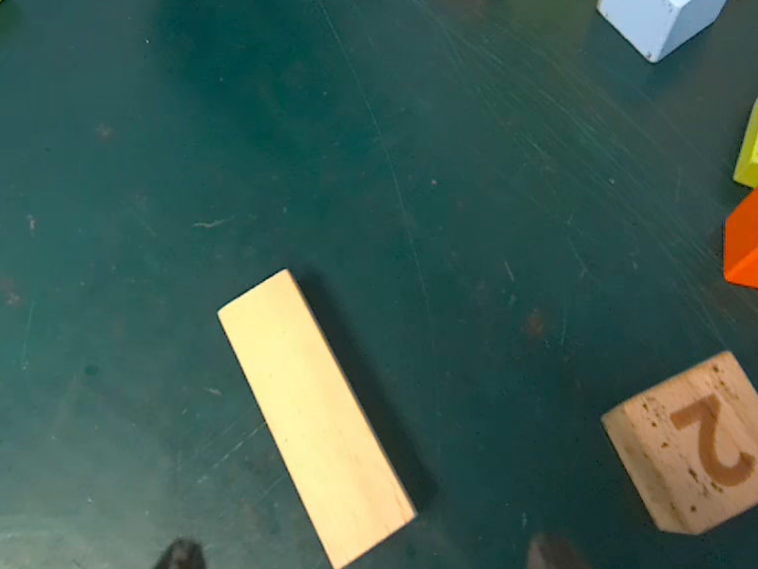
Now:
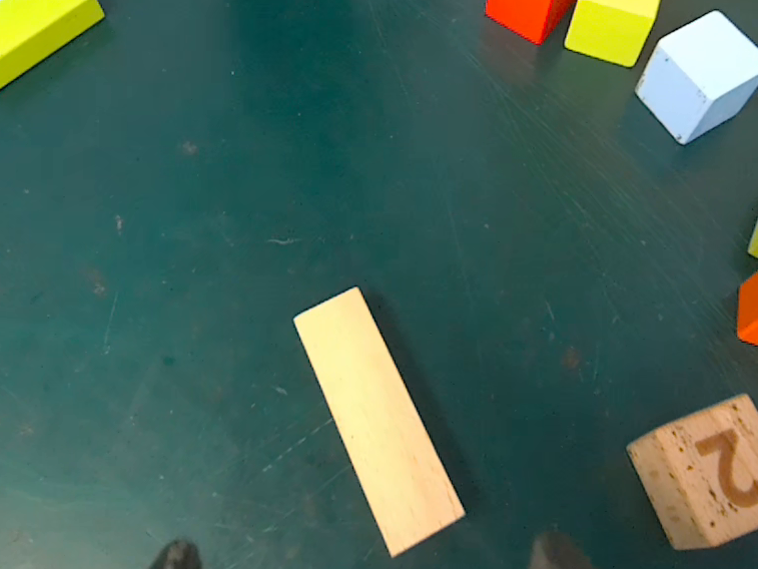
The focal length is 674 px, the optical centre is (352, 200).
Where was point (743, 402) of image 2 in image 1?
[726, 361]
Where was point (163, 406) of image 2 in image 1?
[88, 421]
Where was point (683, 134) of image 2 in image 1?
[653, 51]
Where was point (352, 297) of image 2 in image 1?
[282, 280]
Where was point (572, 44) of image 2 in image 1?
out of view
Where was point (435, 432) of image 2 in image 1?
[385, 422]
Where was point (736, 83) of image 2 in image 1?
out of view
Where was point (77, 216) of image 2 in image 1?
out of view
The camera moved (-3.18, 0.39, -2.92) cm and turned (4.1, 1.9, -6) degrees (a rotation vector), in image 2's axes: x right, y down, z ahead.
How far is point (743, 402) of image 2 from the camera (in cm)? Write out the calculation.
Same point in image 1: (726, 361)
Lens distortion: small, but non-square pixels can throw off triangulation
Depth by eye: about 19.9 cm
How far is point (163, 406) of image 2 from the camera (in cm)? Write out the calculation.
Same point in image 1: (88, 421)
Lens distortion: small, but non-square pixels can throw off triangulation
Depth by eye: about 23.4 cm
